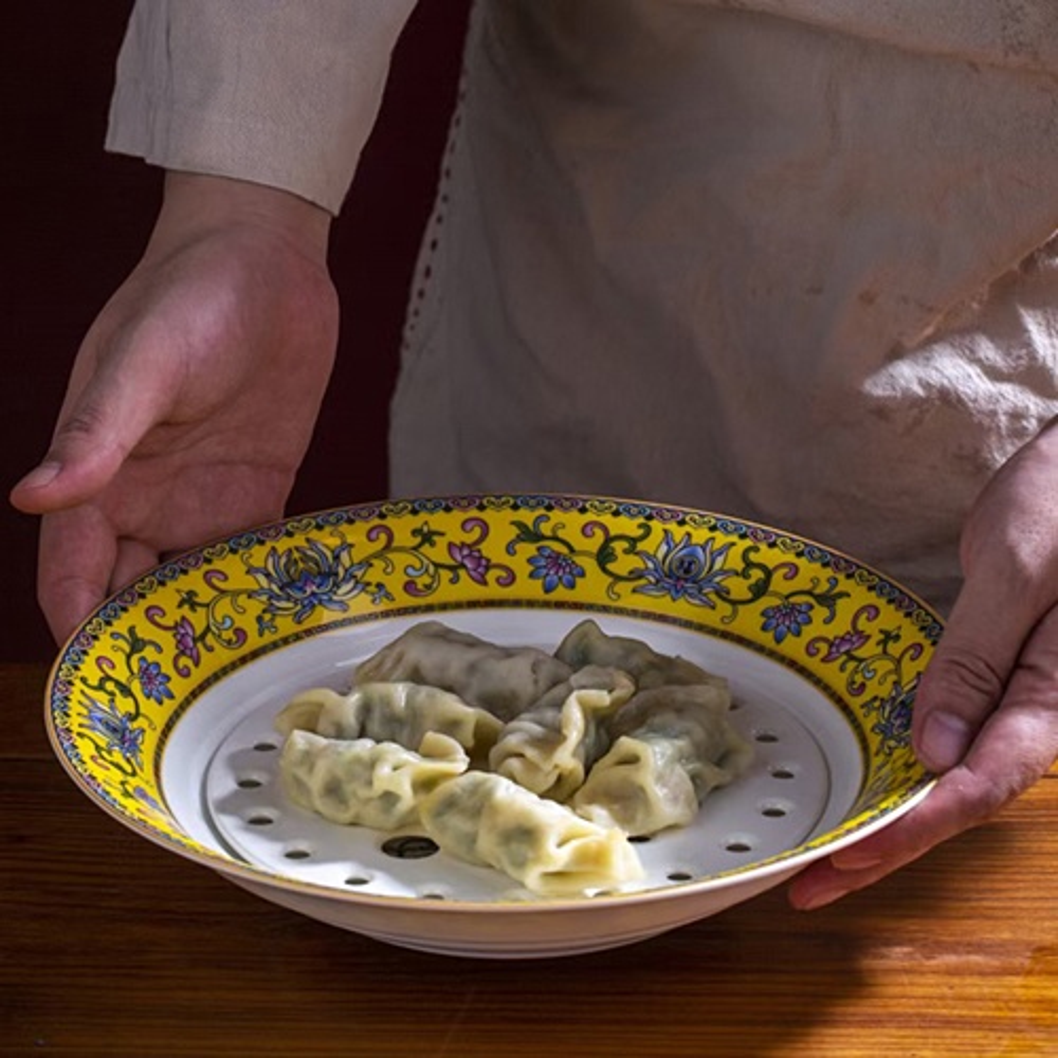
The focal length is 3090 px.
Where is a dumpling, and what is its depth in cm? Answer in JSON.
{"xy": [392, 716], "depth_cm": 106.3}
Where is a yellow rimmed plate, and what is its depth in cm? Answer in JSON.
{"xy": [504, 585], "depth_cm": 115.5}
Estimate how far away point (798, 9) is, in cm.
118.0
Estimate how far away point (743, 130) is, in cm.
123.8
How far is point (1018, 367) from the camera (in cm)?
123.2
